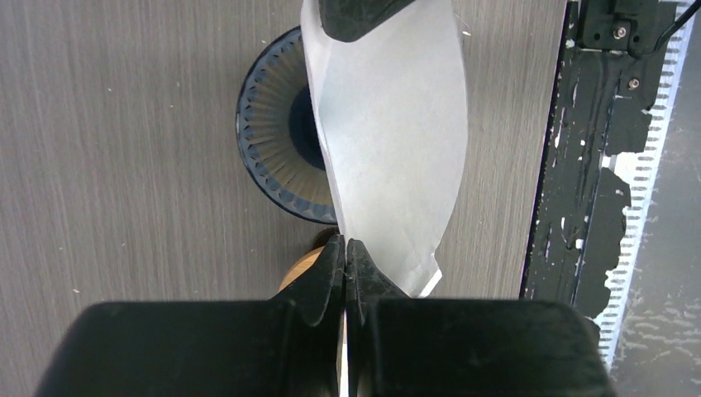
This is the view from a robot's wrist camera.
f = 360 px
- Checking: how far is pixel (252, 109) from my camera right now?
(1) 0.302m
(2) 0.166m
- 2
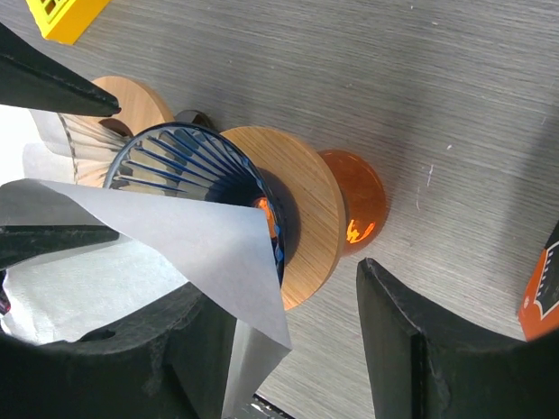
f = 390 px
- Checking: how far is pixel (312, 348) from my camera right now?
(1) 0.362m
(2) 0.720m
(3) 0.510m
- 1
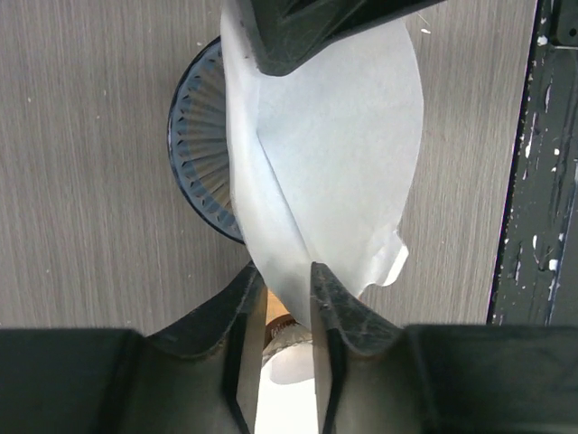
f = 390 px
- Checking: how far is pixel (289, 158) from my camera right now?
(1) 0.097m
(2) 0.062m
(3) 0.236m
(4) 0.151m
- 4
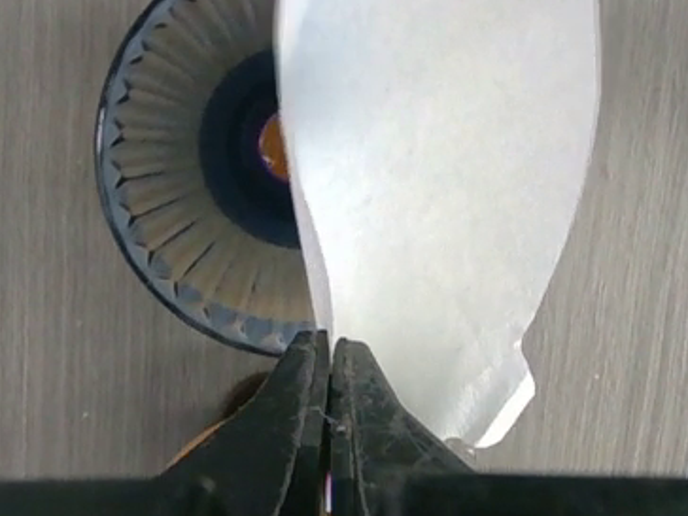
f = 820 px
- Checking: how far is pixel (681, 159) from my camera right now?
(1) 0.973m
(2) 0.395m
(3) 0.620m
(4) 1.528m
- 2
